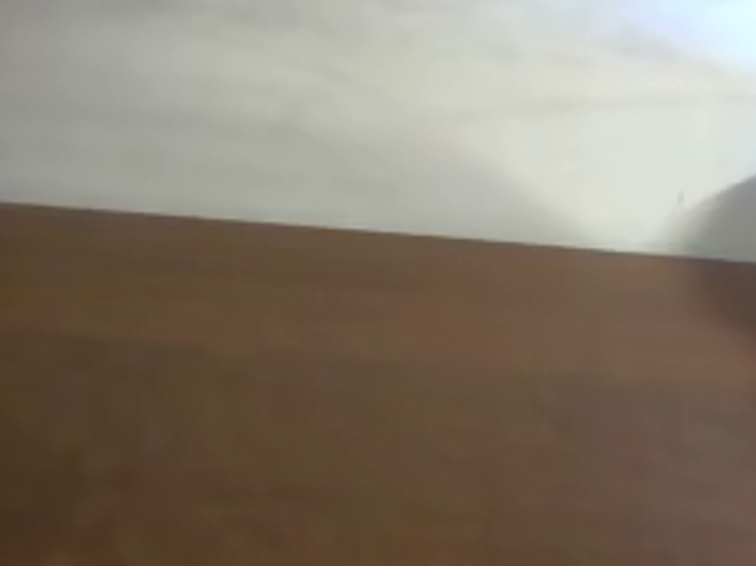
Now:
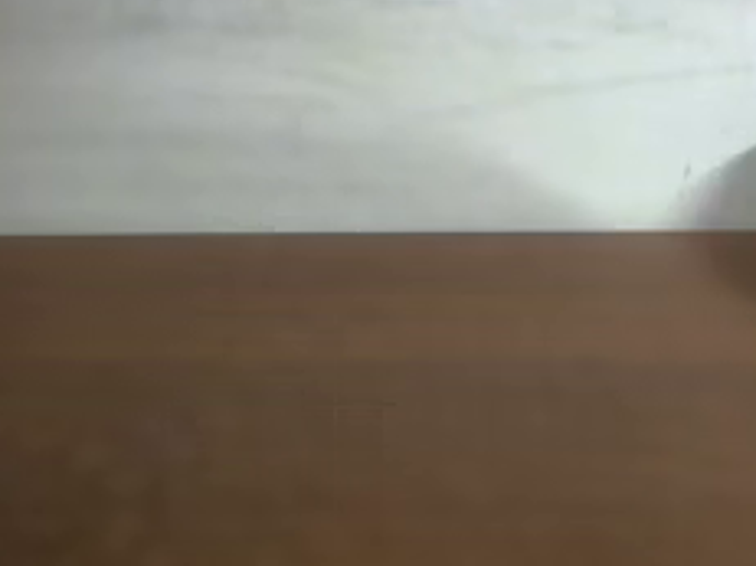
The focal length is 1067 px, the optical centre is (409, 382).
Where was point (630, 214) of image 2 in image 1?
[620, 234]
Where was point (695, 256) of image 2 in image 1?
[681, 282]
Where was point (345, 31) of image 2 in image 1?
[354, 27]
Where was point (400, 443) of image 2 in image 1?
[380, 443]
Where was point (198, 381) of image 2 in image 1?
[180, 365]
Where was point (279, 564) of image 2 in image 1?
[252, 555]
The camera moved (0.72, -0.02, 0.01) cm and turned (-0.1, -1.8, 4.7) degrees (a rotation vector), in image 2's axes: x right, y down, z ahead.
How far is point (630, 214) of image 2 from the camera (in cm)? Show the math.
Match in image 1: (620, 234)
Lens distortion: small
Without the rotation = (620, 234) rotated by (0.1, 1.8, -4.7) degrees = (642, 213)
Disparity in x = 642 - 630 = 12 px
Pixels from centre = 642 - 409 = 233 px
Depth = (focal length * move right - pixels from centre * move ahead) / disparity = (1067 * 0.72 - 233 * 0.01) / 12 = (768.24 - 2.33) / 12 = 765.91 / 12 = 63.8 cm
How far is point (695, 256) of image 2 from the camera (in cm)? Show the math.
Match in image 1: (681, 282)
Lens distortion: small
Without the rotation = (681, 282) rotated by (0.1, 1.8, -4.7) degrees = (708, 256)
Disparity in x = 708 - 695 = 13 px
Pixels from centre = 708 - 409 = 299 px
Depth = (focal length * move right - pixels from centre * move ahead) / disparity = (1067 * 0.72 - 299 * 0.01) / 13 = (768.24 - 2.99) / 13 = 765.25 / 13 = 58.9 cm
